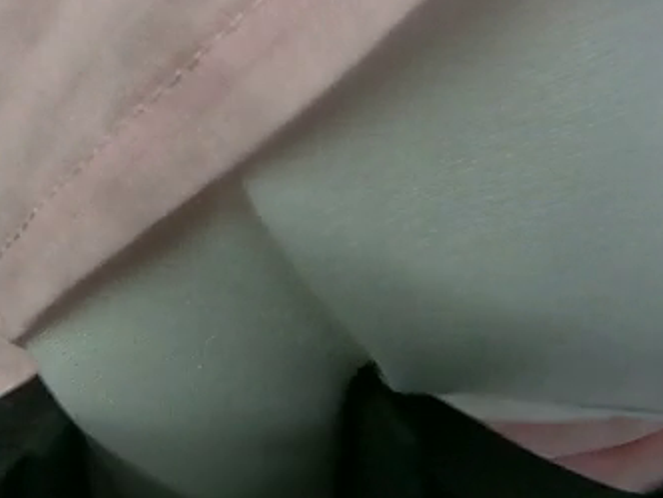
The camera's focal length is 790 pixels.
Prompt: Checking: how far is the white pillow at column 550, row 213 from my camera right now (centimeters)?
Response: Approx. 9 centimeters.

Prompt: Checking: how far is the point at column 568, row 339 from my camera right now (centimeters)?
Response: Approx. 10 centimeters.

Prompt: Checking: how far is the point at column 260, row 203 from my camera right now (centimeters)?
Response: Approx. 9 centimeters.

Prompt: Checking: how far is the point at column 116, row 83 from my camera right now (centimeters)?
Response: Approx. 8 centimeters.

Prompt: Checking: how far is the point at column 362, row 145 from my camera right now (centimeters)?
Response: Approx. 8 centimeters.

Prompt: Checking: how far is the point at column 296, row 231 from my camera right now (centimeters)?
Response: Approx. 9 centimeters.

